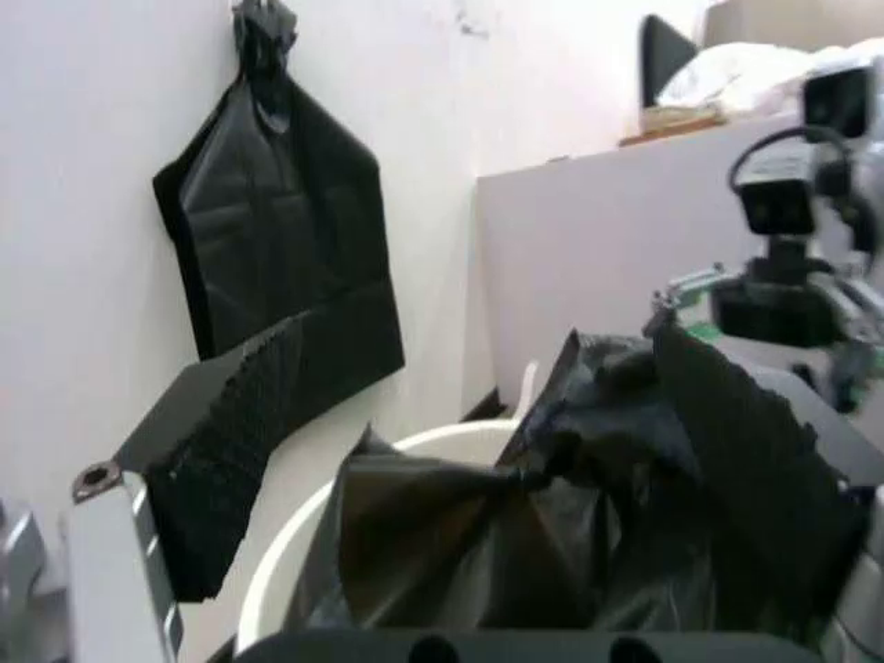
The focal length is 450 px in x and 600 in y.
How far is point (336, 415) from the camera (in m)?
0.69
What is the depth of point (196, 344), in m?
0.52
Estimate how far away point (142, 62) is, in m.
0.48
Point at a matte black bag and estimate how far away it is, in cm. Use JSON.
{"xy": [271, 206], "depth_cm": 56.4}
